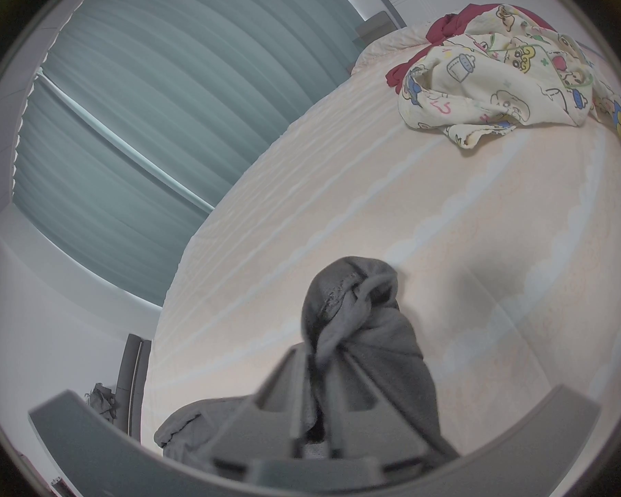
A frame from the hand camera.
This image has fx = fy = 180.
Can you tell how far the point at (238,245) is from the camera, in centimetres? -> Approximately 35.3 cm.
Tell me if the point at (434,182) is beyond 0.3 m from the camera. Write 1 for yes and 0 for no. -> 0
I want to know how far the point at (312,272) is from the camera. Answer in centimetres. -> The depth is 17.3 cm.
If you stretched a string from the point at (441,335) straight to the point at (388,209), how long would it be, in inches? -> It's about 4.3 in.
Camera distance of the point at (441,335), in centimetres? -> It's about 7.9 cm away.
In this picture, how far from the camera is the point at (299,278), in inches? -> About 7.1 in from the camera.
